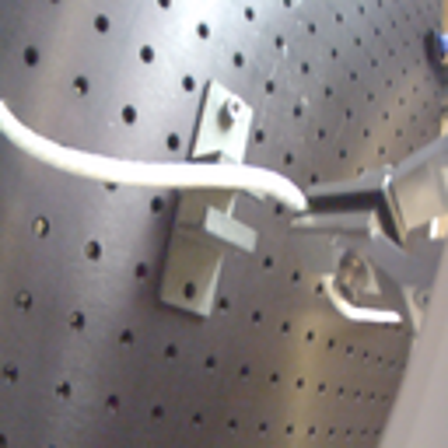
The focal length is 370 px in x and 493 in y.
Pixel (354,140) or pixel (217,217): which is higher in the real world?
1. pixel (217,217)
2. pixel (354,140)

1.

